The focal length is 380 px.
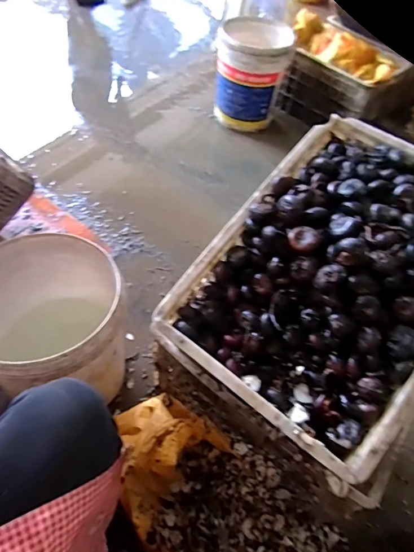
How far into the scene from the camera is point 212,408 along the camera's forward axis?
2.677ft

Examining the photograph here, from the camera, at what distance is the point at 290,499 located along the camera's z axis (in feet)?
2.649

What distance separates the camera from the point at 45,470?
1.521 feet

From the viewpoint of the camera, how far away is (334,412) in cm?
54.3

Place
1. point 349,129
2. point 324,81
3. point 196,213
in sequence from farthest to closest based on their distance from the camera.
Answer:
1. point 324,81
2. point 196,213
3. point 349,129

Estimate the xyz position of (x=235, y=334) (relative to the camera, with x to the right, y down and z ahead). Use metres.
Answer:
(0.045, 0.091, 0.603)

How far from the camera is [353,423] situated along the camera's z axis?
532 mm

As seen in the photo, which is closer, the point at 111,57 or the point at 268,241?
the point at 268,241

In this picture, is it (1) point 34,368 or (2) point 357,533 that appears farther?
(2) point 357,533

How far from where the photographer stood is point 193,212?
1510 mm

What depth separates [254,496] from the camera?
791 mm

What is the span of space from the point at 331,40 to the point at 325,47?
6.1cm

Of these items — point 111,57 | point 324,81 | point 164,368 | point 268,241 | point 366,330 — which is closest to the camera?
point 366,330

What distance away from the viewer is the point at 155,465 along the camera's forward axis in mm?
720

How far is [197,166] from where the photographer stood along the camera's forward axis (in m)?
1.670

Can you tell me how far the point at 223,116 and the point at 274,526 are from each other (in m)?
1.617

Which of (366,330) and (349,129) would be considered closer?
(366,330)

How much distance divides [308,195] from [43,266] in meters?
0.566

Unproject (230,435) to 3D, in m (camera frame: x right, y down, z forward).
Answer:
(0.052, 0.348, 0.839)

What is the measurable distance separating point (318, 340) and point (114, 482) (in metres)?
0.361

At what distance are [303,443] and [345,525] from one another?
23.10 inches

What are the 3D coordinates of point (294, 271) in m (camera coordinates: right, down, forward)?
(0.134, -0.007, 0.587)

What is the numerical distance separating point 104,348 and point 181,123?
1420 millimetres
